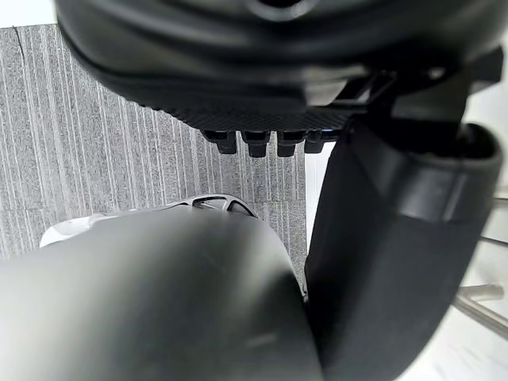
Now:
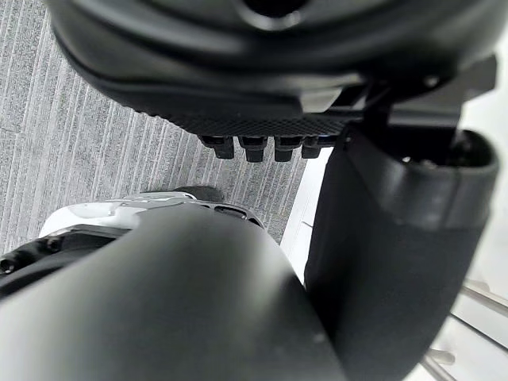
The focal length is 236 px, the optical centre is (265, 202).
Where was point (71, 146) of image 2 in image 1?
[86, 203]
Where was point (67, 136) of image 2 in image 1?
[80, 195]
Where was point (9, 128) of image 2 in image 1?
[31, 207]
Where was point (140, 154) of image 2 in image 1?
[146, 188]
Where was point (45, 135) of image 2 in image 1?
[62, 201]
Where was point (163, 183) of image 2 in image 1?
hidden
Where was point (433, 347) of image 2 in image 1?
[473, 283]
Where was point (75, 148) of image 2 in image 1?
[90, 203]
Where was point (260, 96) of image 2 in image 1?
on the gripper
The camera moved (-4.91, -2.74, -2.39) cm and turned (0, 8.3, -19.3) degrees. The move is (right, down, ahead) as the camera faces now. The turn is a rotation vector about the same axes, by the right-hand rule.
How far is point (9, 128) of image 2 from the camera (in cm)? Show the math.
Match in image 1: (31, 207)
Lens distortion: too large to triangulate
Depth ≈ 49.4 cm
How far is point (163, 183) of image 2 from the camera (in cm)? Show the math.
Match in image 1: hidden, so can't triangulate
Depth ≈ 56.6 cm
